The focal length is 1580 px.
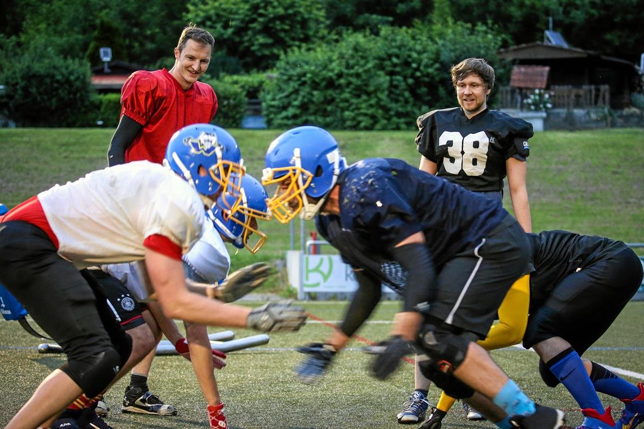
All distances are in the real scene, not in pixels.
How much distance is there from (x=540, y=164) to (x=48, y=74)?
18306mm

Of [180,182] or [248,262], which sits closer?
[180,182]

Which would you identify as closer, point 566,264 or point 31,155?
point 566,264

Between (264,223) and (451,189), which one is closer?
(451,189)

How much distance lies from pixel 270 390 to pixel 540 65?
62.8 metres

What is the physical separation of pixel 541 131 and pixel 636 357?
130 feet

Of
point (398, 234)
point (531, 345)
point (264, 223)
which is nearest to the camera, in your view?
point (398, 234)

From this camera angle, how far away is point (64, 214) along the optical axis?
19.7 feet

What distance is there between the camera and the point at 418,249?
18.6ft

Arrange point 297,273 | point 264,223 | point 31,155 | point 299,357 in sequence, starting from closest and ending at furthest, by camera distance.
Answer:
point 299,357, point 297,273, point 264,223, point 31,155

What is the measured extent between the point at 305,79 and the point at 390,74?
3.18m

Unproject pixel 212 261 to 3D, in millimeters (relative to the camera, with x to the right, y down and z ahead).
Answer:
(-546, 232, 7844)

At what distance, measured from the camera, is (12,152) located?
4309cm

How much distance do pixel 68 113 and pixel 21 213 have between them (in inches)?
1933

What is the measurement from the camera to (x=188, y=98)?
9.21m

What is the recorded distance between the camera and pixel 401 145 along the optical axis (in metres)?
45.0

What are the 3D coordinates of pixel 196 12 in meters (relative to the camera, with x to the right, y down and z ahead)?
(-6.06, -9.74, 76.12)

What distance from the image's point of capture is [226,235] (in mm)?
7965

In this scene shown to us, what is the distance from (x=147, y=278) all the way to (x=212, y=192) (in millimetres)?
583

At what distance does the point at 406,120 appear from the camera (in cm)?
5206

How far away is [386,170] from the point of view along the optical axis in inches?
236

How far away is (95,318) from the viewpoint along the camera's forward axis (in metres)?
5.95

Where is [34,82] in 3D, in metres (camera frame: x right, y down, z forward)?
(-9.68, -4.46, 53.12)
